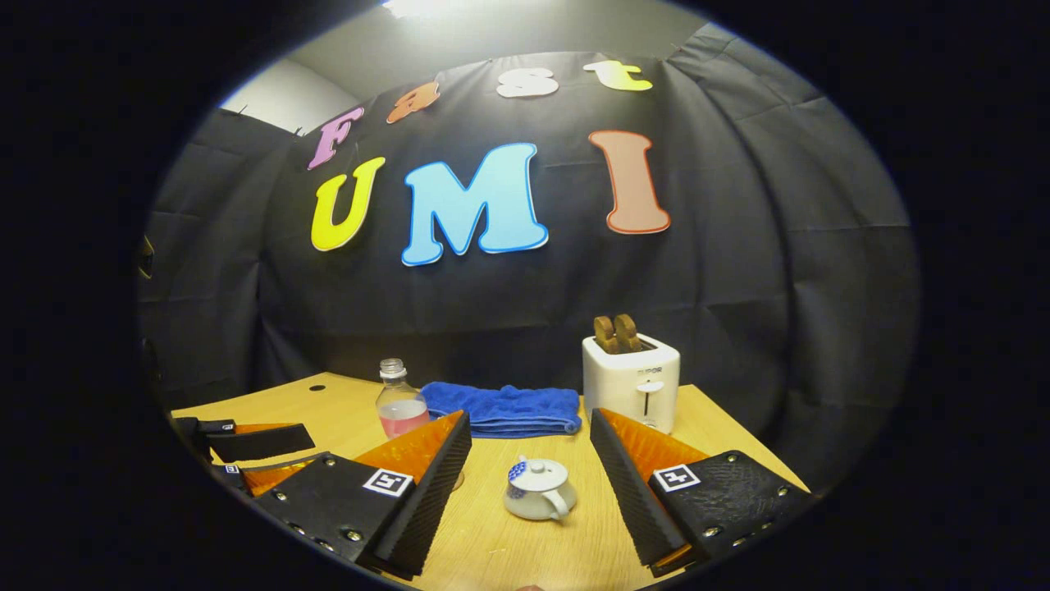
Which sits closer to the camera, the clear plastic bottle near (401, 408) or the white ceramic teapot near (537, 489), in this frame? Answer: The white ceramic teapot
